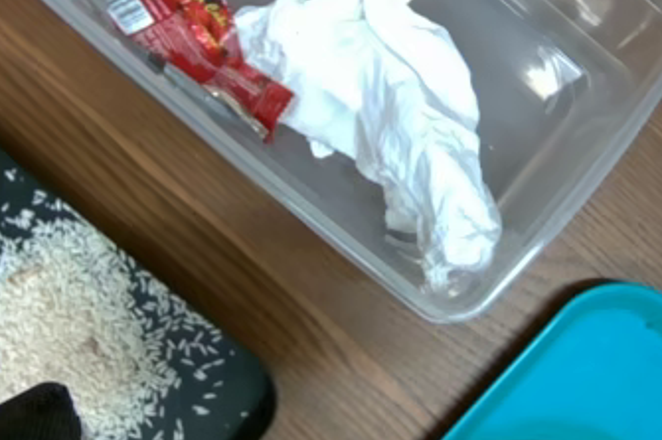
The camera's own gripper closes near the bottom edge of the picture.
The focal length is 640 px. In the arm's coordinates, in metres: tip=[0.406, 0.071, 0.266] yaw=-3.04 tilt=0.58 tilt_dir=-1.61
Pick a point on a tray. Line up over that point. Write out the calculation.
Tray: pixel (593, 399)
Spot straight below the gripper: (339, 308)
Gap right in the image: about 0.147 m
Gap up in the image: about -0.051 m
Image right, in the arm's axes = (cos(yaw), sin(yaw)) = (cos(-3.04), sin(-3.04)) = (-0.995, -0.101)
Image up, in the arm's axes = (-sin(yaw), cos(yaw)) = (0.101, -0.995)
Move = gap right * image right + gap up * image up = 0.147 * (-0.995, -0.101) + (-0.051) * (0.101, -0.995) = (-0.151, 0.036) m
Goal = tip + move = (0.406, 0.071) + (-0.151, 0.036) = (0.255, 0.107) m
Distance to move = sqrt((-0.151)^2 + 0.036^2) = 0.155 m
Already lined up (within 0.02 m)? 0.155 >= 0.02, so no
